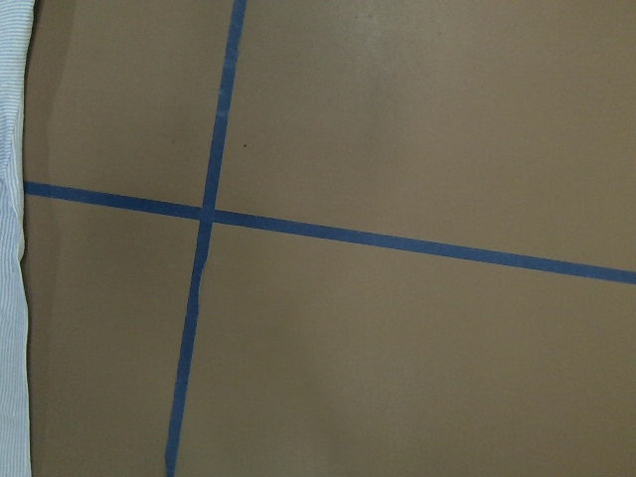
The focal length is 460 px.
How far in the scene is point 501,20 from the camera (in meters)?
0.357

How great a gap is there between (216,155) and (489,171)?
8.41 inches

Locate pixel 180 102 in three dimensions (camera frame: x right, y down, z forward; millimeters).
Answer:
(-106, -103, 352)

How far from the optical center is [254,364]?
1.186 feet

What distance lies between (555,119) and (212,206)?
0.277 m

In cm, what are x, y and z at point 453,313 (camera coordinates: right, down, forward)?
(10.7, 6.1, 36.5)

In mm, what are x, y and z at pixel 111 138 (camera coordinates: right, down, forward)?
(-158, -75, 351)

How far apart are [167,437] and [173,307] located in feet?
0.339

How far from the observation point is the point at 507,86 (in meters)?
0.359

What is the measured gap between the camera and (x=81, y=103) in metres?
0.349

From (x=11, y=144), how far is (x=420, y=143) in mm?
305

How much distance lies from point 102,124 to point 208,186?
0.302 feet

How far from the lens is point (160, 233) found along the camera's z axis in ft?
1.165

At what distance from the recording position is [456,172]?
0.361 meters

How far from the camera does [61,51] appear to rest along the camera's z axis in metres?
0.347

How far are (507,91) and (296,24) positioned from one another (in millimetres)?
172

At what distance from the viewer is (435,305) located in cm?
36.5

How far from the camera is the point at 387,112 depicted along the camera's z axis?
357mm
